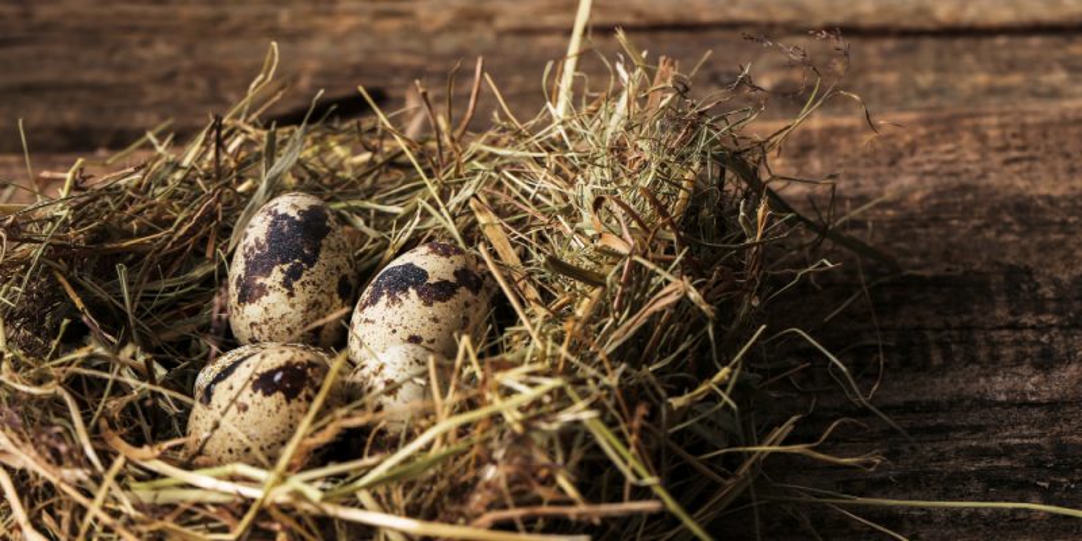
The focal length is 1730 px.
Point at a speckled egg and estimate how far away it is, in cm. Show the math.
Location: (415, 319)
Edges: (363, 388), (467, 253)
Span in the image = √((467 − 363)² + (388 − 253)²) = 170 px
Actual span ≈ 3.2 cm
Depth = focal length × actual span / span in the image = 1730 × 3.2 / 170 = 32.6 cm
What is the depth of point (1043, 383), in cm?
34.8
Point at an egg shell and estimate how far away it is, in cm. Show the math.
Location: (291, 273)
Edges: (273, 341), (311, 195)
Span in the image = √((311 − 273)² + (341 − 195)²) = 151 px
Actual span ≈ 3.0 cm
Depth = focal length × actual span / span in the image = 1730 × 3.0 / 151 = 34.4 cm
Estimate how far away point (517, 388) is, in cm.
28.9
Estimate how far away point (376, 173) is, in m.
0.389
